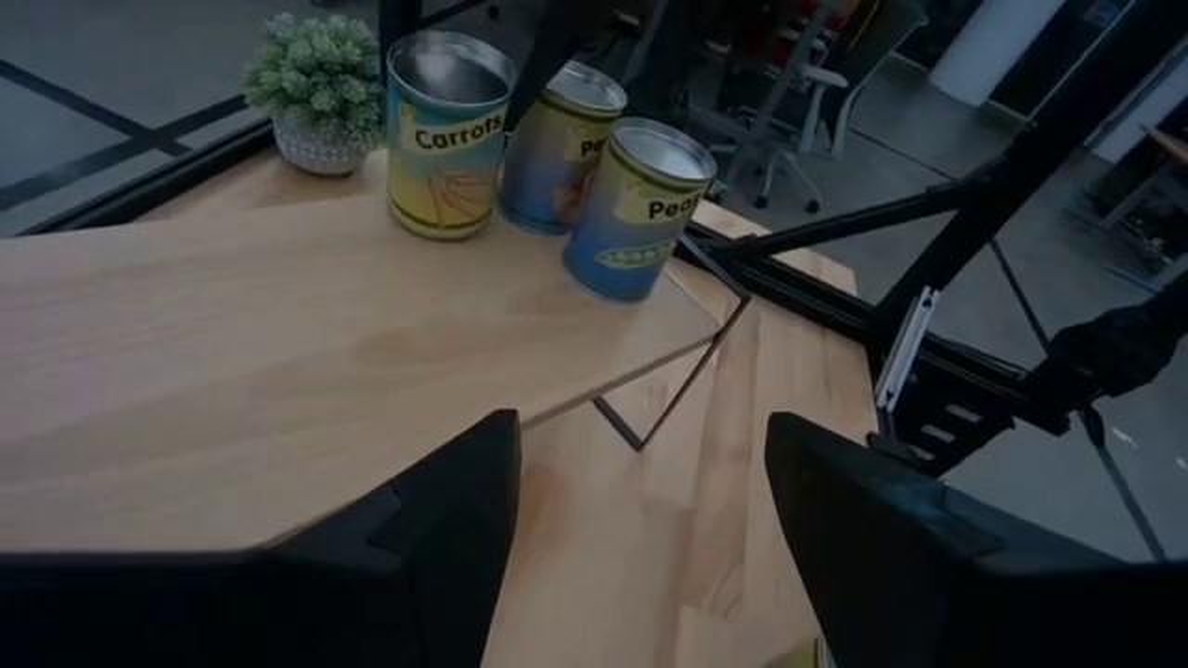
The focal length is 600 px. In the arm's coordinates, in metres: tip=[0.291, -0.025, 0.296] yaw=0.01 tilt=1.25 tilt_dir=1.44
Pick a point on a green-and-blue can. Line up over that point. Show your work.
Green-and-blue can: at (635, 208)
Spot straight below the gripper: below the image
Gap right in the image ≈ 0.041 m
Gap up in the image ≈ 0.250 m
Image right, in the arm's axes = (cos(yaw), sin(yaw)) = (cos(0.01), sin(0.01)) = (1.000, 0.010)
Image up, in the arm's axes = (-sin(yaw), cos(yaw)) = (-0.010, 1.000)
Move = gap right × image right + gap up × image up = 0.041 × (1.000, 0.010) + 0.250 × (-0.010, 1.000) = (0.038, 0.250) m
Goal = tip + move = (0.291, -0.025) + (0.038, 0.250) = (0.329, 0.225) m
Length of the move = √(0.038² + 0.250²) = 0.253 m
Lined up before the move (within 0.02 m)? 0.253 ≥ 0.02, so no
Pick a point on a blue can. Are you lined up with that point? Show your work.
Blue can: at (557, 149)
Spot straight below the gripper: below the image
Gap right in the image ≈ -0.008 m
Gap up in the image ≈ 0.300 m
Image right, in the arm's axes = (cos(yaw), sin(yaw)) = (cos(0.01), sin(0.01)) = (1.000, 0.010)
Image up, in the arm's axes = (-sin(yaw), cos(yaw)) = (-0.010, 1.000)
Move = gap right × image right + gap up × image up = -0.008 × (1.000, 0.010) + 0.300 × (-0.010, 1.000) = (-0.011, 0.300) m
Goal = tip + move = (0.291, -0.025) + (-0.011, 0.300) = (0.280, 0.275) m
Length of the move = √((-0.011)² + 0.300²) = 0.300 m
Lined up (within 0.02 m)? 0.300 ≥ 0.02, so no
